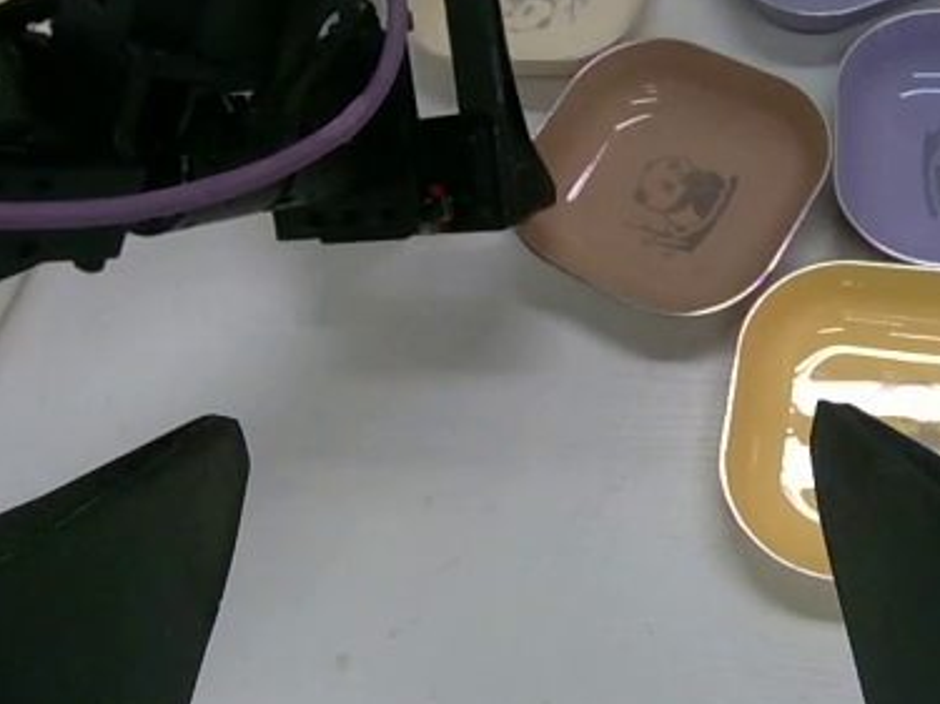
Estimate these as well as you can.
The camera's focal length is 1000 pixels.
(1) What's the left-right separation from the fingertips to the brown plate at pixel column 688, row 159?
Solution: From here, 7.4 cm right.
(2) What's the forward offset of the brown plate at pixel column 688, row 159 from the fingertips along the tool axis?
Solution: The brown plate at pixel column 688, row 159 is 31.3 cm ahead.
